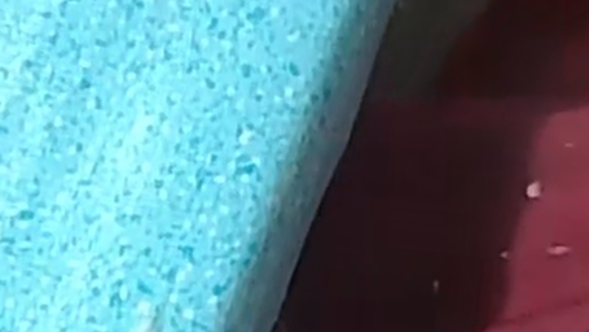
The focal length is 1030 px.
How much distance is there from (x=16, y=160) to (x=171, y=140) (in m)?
0.036

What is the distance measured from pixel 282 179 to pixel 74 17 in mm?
64

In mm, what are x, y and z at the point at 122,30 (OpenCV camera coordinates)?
(-41, -33, 244)

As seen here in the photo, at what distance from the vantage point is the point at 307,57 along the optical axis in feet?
0.802

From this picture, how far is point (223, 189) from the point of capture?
0.762ft

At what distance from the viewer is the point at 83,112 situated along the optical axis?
23.7 centimetres

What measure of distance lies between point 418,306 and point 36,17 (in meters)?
0.181

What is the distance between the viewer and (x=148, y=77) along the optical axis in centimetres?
24.0

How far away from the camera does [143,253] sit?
0.744ft

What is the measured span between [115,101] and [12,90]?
0.025 meters

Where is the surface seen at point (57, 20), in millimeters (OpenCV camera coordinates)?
(-57, -35, 244)

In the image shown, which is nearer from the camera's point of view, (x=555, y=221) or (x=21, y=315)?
(x=21, y=315)

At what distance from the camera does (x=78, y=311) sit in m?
0.222

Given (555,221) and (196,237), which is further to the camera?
(555,221)

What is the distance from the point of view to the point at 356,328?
363mm

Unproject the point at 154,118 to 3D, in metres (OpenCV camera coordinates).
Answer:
(-0.032, -0.011, 0.236)

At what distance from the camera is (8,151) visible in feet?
0.764

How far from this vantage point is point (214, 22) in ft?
0.804

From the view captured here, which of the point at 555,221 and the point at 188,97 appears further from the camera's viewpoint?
the point at 555,221
